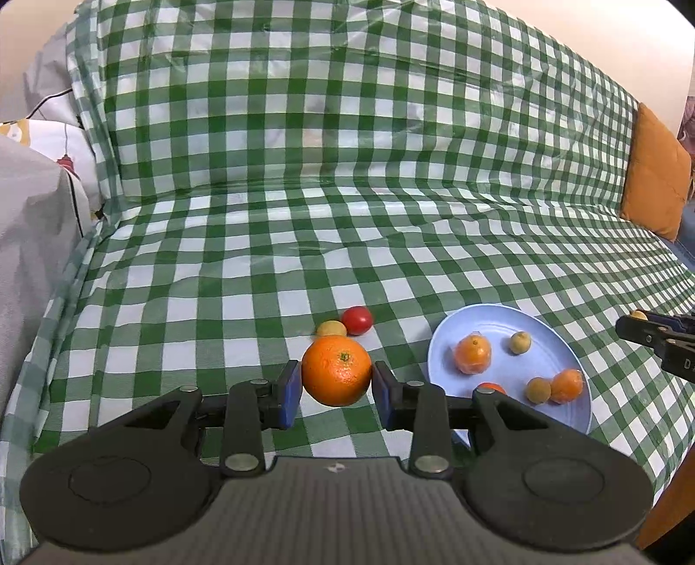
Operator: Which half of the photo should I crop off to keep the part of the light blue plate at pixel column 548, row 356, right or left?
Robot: left
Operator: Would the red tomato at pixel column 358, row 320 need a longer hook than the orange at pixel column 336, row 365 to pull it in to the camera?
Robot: yes
